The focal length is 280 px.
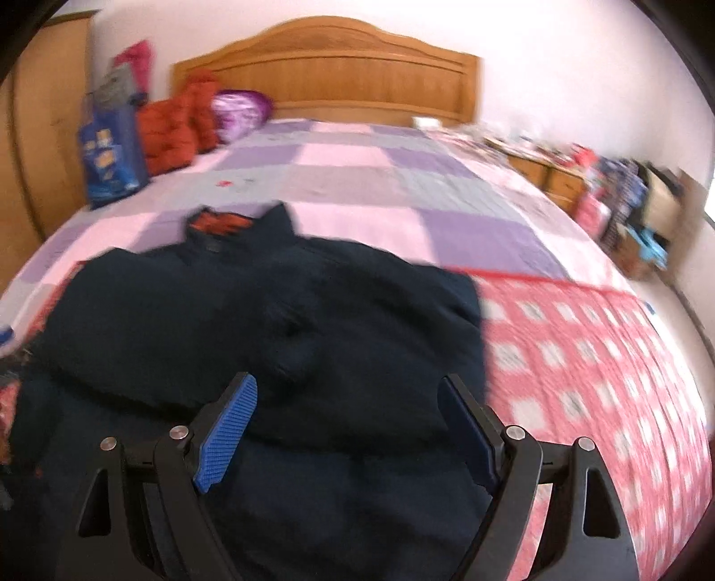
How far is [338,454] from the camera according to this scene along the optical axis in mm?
190

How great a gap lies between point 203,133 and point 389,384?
1.227m

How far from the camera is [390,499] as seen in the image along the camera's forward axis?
163 mm

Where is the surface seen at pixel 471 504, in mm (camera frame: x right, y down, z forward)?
(93, 156, 155)

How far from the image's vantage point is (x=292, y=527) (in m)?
0.146

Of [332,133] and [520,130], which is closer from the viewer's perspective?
[332,133]

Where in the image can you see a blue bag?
(111, 156)

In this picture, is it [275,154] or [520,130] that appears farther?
[520,130]

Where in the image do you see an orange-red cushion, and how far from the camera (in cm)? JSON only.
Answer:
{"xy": [178, 125], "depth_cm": 77.7}

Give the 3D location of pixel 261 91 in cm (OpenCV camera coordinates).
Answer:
(-54.2, -128.0, 123.8)

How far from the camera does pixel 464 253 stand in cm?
45.6

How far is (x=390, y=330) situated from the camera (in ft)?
0.822

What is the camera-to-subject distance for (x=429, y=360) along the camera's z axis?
0.739ft

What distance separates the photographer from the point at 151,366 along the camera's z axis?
0.646ft

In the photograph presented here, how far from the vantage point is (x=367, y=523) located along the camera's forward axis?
0.151 meters

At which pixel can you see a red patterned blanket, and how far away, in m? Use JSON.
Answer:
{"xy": [581, 357], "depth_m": 0.292}

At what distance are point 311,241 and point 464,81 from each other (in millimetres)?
1745

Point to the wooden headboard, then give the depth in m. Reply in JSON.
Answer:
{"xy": [339, 75], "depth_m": 1.214}

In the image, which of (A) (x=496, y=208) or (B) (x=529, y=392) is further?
(A) (x=496, y=208)

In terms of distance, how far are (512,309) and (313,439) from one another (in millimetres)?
332

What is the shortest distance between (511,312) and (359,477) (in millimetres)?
313

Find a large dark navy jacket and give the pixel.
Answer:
[267, 322]
